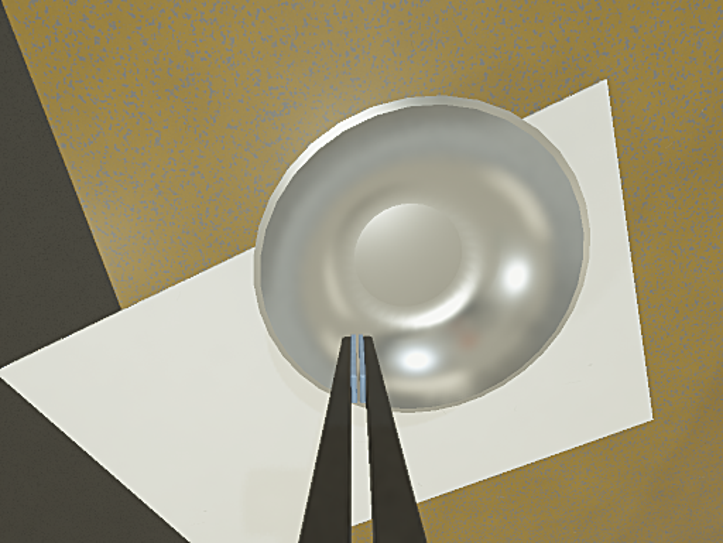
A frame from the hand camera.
Which has the larger distance to the camera, the spot at x=432, y=441 or the bowl at x=424, y=249?
The spot at x=432, y=441
Which has the larger distance to the camera, the spot at x=644, y=485 or the spot at x=336, y=207?
The spot at x=644, y=485
Which has the larger distance to the camera, the spot at x=144, y=538 or the spot at x=605, y=188?
The spot at x=144, y=538
What is the depth value of the spot at x=345, y=246? Give it in cm.
17.8 cm
Report the depth value at the spot at x=157, y=95. Give it in cm.
15.2 cm
Any idea how far the bowl at x=424, y=249 is from the spot at x=336, y=207? Give it in cm.
5.6 cm
Calculate the distance from the spot at x=345, y=246 to the spot at x=432, y=441. Give it in cm.
17.1 cm
